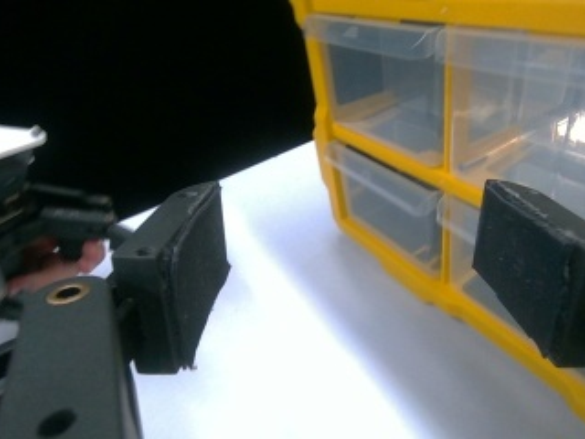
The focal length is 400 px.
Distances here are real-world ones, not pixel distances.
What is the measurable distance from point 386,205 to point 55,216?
247 millimetres

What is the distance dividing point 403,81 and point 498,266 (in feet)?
0.576

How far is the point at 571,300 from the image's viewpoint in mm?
72

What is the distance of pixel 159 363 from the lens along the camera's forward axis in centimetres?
8.2

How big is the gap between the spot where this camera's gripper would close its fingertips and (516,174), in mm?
130

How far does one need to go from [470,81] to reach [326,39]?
10.6 cm

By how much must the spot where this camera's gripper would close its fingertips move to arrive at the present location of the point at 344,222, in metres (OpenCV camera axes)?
(0.032, -0.004, 0.263)

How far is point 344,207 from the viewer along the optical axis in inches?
14.60

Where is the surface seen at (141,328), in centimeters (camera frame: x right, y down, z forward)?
(-2.9, 2.1, 8.0)

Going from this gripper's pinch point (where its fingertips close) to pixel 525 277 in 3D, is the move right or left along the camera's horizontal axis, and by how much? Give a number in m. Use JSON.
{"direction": "right", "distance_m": 0.035}

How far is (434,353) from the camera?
0.271 m

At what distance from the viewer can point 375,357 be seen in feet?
0.919

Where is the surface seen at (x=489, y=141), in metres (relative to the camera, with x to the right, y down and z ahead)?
(0.102, -0.040, 0.198)

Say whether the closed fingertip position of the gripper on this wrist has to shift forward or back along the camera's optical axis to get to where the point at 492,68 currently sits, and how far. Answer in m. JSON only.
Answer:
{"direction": "forward", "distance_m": 0.059}

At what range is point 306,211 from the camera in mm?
443

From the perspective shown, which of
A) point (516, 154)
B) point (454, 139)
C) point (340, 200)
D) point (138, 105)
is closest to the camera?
point (516, 154)

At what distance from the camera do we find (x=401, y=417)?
0.794 ft

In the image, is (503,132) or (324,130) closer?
(503,132)

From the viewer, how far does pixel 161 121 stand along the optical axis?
731mm

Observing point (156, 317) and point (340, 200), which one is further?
point (340, 200)

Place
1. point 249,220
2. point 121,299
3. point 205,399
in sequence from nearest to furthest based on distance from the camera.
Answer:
point 121,299
point 205,399
point 249,220

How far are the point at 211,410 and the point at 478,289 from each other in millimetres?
201

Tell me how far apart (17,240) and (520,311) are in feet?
1.022

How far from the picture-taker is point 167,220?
89mm

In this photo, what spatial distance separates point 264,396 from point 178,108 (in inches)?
23.26

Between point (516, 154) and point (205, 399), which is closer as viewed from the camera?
point (516, 154)

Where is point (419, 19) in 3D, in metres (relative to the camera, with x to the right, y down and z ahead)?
(0.065, -0.102, 0.197)
